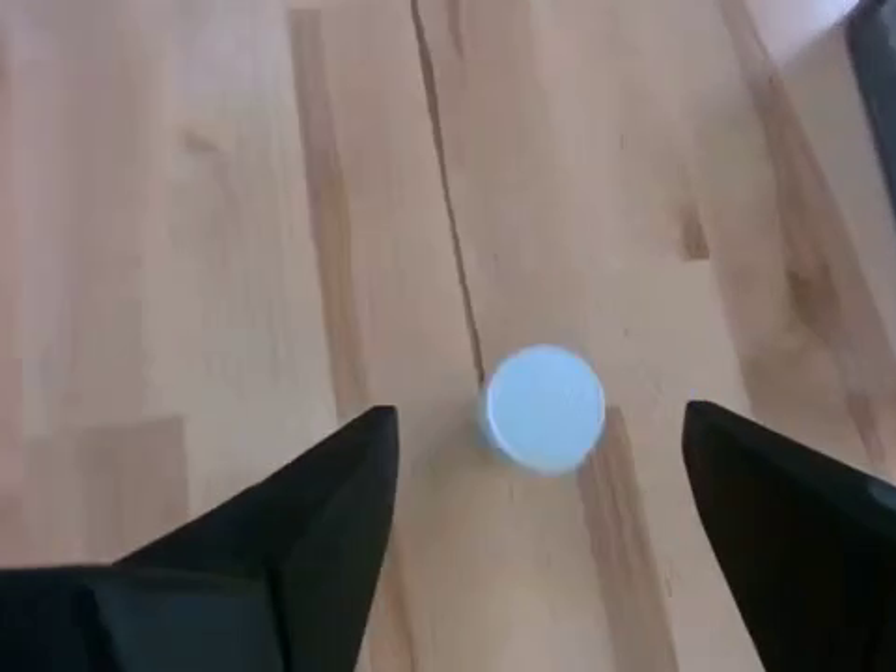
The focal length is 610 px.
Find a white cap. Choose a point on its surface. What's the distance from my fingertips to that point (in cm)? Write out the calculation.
Where the fingertips would meet: pixel (555, 436), depth ≈ 10.9 cm
White cap: pixel (544, 392), depth ≈ 12.5 cm
Forward = object depth − fingertip depth = 12.5 − 10.9 = 1.6 cm
Right of the fingertips ≈ -0.1 cm
Down from the fingertips ≈ -0.6 cm
Straight-line distance = √(forward² + right² + down²) = √(1.6² + (-0.1)² + (-0.6)²) = 1.7 cm
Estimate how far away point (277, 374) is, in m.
0.181
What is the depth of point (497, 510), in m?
0.180
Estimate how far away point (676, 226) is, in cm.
20.9
